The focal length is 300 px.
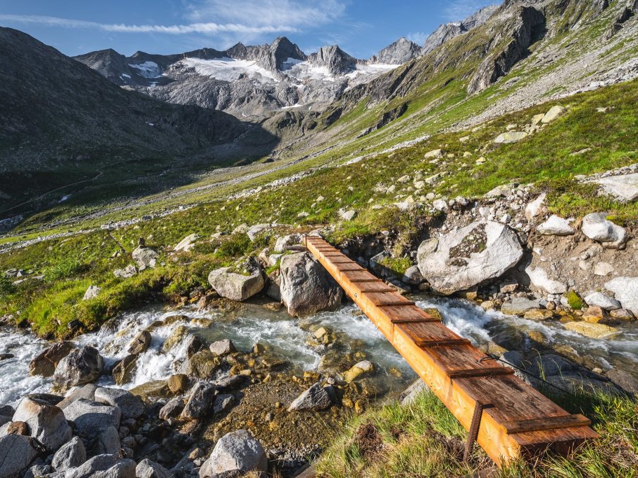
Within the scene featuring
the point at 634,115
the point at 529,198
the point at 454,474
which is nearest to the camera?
the point at 454,474

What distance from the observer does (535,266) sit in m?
12.9

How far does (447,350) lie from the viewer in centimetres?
617

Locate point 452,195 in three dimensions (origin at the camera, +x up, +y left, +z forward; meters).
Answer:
(2.54, -7.72, 17.73)

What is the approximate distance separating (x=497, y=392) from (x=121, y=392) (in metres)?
9.41

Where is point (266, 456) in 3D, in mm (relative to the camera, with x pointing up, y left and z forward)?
(-4677, 1143, 6304)

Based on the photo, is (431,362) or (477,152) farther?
(477,152)

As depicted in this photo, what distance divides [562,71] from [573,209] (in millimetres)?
72749

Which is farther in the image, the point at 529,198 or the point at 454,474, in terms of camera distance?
the point at 529,198

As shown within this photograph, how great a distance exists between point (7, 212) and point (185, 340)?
82.0 meters

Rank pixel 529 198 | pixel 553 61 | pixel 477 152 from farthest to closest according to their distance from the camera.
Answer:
pixel 553 61 > pixel 477 152 > pixel 529 198

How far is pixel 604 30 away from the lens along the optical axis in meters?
79.8

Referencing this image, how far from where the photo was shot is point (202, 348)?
10.7 meters

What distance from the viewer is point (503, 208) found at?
15.0 metres

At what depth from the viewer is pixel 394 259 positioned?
15.5m

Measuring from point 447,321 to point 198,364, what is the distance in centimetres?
938

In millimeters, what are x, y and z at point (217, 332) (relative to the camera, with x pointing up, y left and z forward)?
(-3826, 4167, 11865)

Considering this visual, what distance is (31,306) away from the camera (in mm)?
14426

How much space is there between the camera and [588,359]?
9.12 m

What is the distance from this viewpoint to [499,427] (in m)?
4.00

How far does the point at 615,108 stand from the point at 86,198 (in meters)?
93.0

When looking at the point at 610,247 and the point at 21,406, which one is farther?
the point at 610,247

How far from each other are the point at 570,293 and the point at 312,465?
11.7 metres
